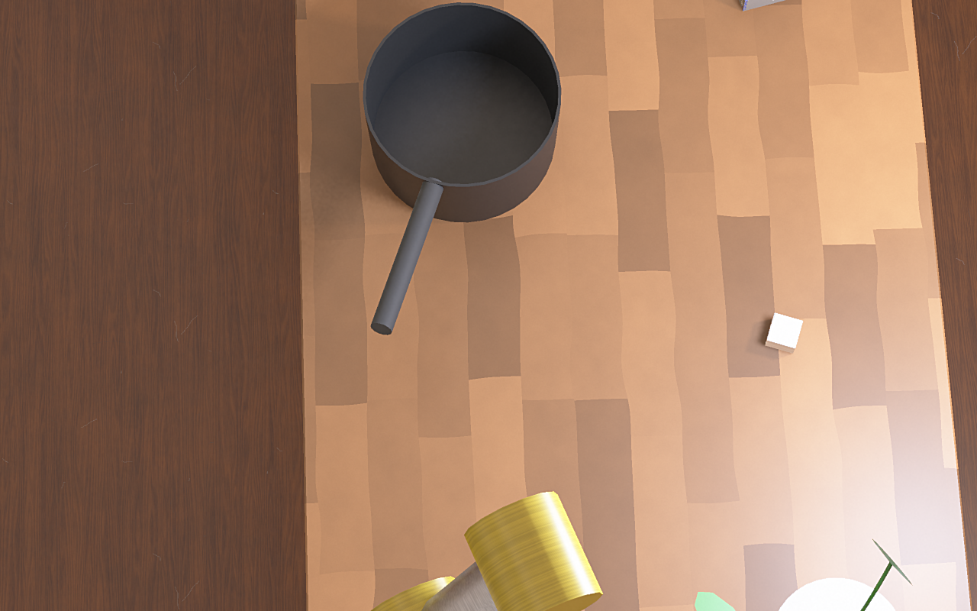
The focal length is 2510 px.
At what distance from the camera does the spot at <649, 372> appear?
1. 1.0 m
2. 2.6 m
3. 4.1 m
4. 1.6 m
2.
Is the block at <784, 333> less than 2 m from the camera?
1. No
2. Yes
1.
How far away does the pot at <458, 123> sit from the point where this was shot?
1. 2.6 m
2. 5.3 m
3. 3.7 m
1.
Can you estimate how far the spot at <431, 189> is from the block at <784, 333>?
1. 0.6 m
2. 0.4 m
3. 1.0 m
2.
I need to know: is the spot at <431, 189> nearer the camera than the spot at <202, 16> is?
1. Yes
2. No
1.
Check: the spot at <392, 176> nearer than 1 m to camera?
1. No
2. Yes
1.
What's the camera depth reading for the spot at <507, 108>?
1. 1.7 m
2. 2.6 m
2.
